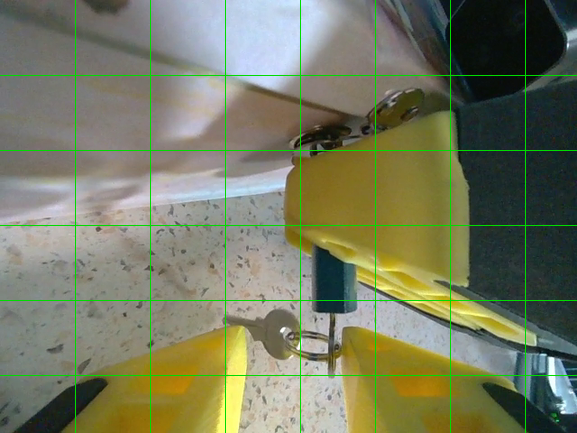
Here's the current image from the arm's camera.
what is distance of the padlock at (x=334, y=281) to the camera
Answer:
8.4 cm
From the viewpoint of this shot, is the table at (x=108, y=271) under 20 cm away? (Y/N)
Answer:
Y
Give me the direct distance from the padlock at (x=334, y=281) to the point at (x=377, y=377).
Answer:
2.4 cm
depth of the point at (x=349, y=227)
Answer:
7.6 cm
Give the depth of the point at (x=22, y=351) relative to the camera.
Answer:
7.6 cm
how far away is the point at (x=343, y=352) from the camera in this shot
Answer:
8.7 cm
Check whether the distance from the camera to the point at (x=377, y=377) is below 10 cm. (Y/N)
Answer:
Y
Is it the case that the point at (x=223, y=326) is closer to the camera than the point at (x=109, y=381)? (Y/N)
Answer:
N
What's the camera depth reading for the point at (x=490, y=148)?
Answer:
6.0 cm
